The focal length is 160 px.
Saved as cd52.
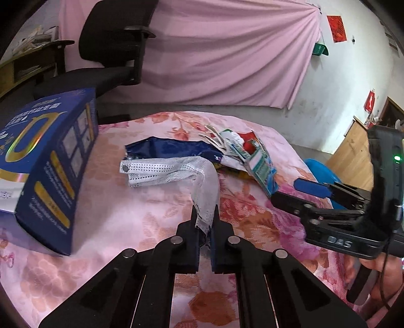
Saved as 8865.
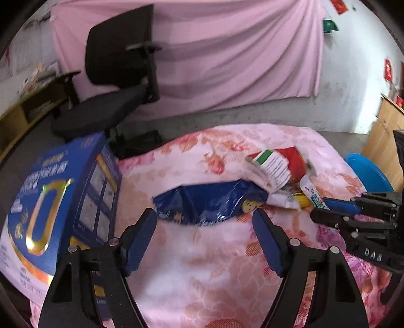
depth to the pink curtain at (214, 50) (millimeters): 703
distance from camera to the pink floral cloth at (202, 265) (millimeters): 111
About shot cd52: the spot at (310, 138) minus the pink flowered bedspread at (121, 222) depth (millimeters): 1465
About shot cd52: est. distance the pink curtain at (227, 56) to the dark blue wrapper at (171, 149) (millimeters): 977
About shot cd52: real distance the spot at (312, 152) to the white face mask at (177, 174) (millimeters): 2134
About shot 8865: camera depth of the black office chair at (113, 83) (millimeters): 686
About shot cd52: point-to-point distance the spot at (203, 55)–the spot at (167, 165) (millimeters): 954
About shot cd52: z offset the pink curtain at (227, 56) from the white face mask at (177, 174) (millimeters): 662
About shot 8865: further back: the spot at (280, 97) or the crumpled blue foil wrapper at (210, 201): spot at (280, 97)
